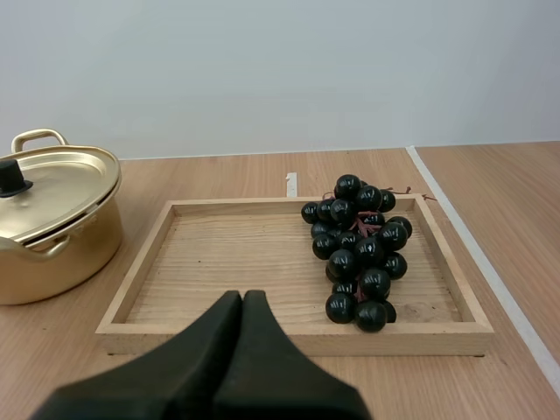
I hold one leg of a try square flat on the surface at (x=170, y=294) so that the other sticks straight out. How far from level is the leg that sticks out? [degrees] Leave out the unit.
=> 90
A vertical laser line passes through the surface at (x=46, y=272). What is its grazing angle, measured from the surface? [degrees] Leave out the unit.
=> 15
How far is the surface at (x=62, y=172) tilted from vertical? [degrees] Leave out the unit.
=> 79
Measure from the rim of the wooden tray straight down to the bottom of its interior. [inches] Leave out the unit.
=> 0.6
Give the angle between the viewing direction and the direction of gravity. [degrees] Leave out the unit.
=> 54
